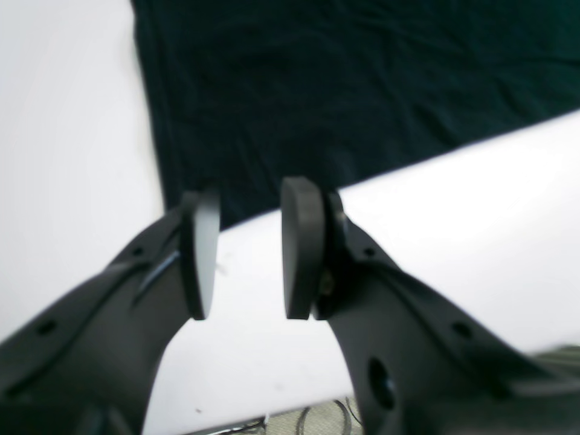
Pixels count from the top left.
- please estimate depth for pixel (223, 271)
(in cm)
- 23.1 centimeters.
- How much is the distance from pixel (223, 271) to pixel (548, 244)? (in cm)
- 20.7 centimeters.
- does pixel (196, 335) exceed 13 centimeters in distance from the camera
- Yes.
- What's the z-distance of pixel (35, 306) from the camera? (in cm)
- 24.4 centimeters.
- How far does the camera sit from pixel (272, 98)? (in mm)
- 274 millimeters.
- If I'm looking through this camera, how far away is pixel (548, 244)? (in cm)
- 21.5 centimeters.
